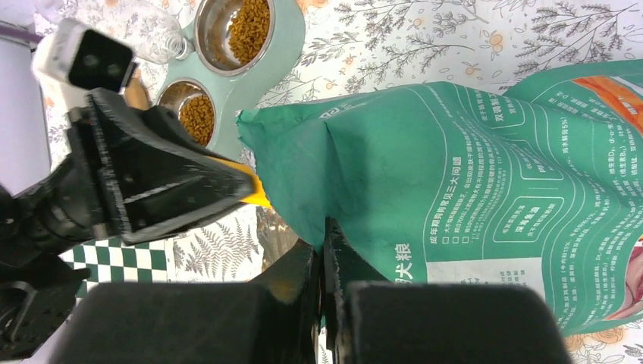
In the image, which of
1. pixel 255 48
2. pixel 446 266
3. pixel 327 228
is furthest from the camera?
pixel 255 48

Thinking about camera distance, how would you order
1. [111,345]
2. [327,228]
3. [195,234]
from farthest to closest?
[195,234], [327,228], [111,345]

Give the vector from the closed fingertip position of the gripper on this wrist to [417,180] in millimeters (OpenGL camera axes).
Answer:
(44, 21, -2)

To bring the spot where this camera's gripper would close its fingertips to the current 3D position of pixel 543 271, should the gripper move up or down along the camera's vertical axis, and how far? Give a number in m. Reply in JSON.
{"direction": "down", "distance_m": 0.026}

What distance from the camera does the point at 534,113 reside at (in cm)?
18.5

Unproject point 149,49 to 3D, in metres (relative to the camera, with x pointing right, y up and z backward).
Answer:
(-0.239, 0.186, -0.444)

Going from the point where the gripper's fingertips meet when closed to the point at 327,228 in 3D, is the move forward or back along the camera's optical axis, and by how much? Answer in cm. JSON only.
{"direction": "back", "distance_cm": 2.2}

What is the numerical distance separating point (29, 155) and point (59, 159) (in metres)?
0.122

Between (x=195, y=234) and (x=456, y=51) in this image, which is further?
(x=195, y=234)

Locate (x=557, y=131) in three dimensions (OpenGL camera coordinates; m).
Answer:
(0.132, 0.031, -0.184)

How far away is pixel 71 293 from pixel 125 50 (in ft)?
0.651

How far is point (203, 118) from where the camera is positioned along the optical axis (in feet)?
1.634

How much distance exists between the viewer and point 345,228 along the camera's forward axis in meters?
0.141

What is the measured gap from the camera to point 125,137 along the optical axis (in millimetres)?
202

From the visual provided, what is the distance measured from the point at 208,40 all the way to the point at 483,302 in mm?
524

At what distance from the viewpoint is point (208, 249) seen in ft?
1.773

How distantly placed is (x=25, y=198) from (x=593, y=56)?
526 mm

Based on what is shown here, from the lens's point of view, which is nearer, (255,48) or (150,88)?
(255,48)

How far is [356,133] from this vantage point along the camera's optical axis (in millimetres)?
146

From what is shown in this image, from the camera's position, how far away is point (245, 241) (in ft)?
1.681

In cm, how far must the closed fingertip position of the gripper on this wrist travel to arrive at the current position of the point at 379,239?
2.7

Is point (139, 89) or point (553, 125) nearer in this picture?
point (553, 125)

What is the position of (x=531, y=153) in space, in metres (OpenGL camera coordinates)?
(0.110, 0.017, -0.173)

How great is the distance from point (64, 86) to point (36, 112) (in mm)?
719

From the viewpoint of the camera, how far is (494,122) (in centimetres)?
18.1

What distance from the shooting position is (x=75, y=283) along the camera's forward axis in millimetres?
263

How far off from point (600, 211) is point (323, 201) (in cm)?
15.1
